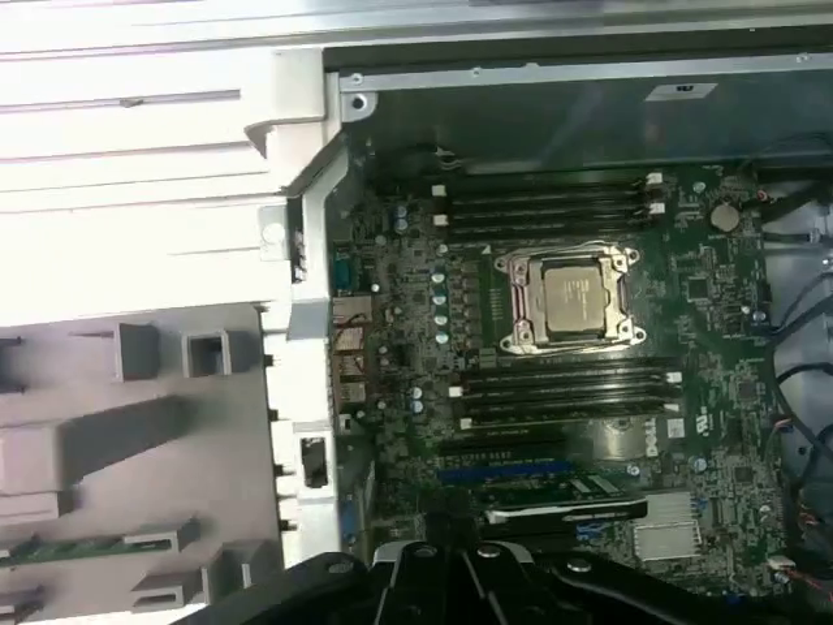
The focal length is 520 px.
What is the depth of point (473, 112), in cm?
25.3
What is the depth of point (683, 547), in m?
0.35
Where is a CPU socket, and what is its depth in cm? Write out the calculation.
Position in the image: (568, 289)
Endpoints: (565, 247), (574, 351)
Size in the image = √((574 − 565)² + (351 − 247)²) = 104 px
Actual size ≈ 7.2 cm
Depth = focal length × actual size ÷ size in the image = 520 × 7.2 ÷ 104 = 36.0 cm
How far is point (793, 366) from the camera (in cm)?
36.1
